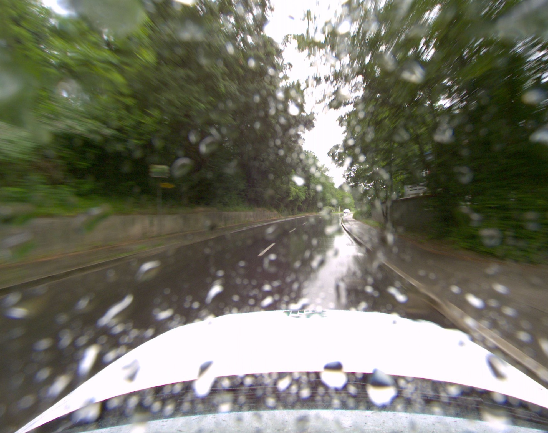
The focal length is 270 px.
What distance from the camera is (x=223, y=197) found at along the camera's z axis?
2533 centimetres

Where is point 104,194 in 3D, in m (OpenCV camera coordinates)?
(-7.15, -0.93, 12.32)

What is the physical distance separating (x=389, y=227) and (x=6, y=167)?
16425 millimetres

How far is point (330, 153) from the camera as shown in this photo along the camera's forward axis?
1274 cm

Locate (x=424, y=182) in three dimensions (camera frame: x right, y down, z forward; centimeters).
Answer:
(640, -140, 1070)

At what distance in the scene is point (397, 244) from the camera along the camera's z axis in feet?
32.1

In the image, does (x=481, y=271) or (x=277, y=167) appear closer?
(x=481, y=271)

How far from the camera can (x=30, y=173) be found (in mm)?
8740

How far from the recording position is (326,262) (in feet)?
24.8

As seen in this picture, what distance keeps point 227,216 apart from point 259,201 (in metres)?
11.3

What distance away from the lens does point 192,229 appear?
17.2 metres

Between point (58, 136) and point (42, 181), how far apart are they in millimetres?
1986

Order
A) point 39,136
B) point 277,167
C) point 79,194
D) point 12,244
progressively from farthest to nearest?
1. point 277,167
2. point 79,194
3. point 39,136
4. point 12,244

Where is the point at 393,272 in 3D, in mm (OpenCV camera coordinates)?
(2865, 1321, 6174)

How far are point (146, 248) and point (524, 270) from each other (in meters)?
10.9

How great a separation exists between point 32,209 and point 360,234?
12.5m

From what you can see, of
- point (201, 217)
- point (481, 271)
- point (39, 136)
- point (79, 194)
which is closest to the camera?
point (481, 271)

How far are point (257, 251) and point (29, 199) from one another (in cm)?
655

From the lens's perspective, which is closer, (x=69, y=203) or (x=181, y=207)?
(x=69, y=203)

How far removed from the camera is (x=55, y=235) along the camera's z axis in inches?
341

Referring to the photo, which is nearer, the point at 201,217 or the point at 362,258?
the point at 362,258

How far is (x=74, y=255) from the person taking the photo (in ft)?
28.6

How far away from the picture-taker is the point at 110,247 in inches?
405
